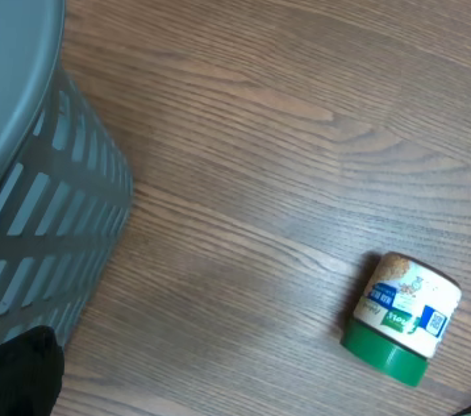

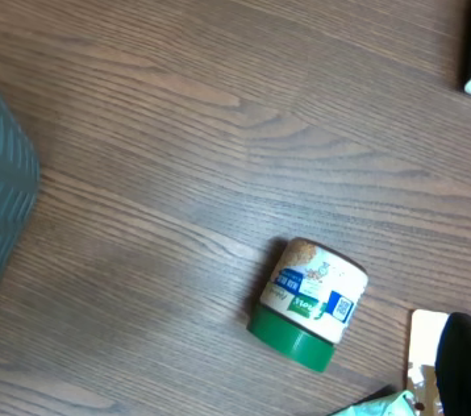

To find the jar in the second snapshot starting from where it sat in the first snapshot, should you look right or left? left
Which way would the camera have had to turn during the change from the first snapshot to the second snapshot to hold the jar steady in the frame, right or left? left
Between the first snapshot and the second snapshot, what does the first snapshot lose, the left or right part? right
